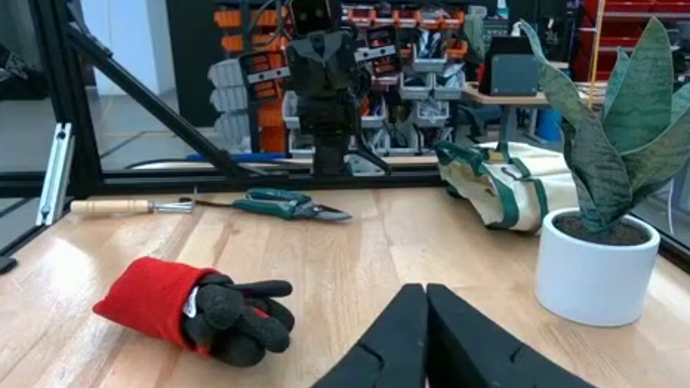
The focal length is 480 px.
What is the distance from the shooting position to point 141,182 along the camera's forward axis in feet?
2.430

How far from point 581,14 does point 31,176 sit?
4.908 m

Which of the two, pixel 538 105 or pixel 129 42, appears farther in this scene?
pixel 129 42

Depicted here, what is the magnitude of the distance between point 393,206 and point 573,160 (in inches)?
12.73

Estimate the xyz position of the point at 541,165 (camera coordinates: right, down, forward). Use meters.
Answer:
(0.237, -0.034, 0.567)

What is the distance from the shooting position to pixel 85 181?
28.59 inches

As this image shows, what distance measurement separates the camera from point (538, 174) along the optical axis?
1.801 feet

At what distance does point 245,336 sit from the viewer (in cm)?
33.1

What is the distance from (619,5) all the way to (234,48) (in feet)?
11.811

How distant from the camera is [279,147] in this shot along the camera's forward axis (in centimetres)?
271.3

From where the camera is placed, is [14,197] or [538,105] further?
[538,105]

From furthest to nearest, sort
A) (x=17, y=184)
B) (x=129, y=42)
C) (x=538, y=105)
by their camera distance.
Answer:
(x=129, y=42) > (x=538, y=105) > (x=17, y=184)

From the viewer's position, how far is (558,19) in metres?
4.654

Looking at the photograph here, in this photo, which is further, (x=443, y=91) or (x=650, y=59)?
(x=443, y=91)

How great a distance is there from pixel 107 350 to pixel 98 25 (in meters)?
5.129

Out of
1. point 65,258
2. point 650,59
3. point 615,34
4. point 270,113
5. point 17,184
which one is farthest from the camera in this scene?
point 615,34

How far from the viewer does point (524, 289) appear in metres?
0.457

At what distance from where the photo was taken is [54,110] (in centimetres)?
69.5

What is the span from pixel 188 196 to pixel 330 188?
0.211 meters

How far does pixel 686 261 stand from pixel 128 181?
0.745 m

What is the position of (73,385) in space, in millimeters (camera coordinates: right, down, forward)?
(-194, 137, 345)

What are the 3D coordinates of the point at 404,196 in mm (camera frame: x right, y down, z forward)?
(92, 4, 725)

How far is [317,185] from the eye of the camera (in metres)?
0.746
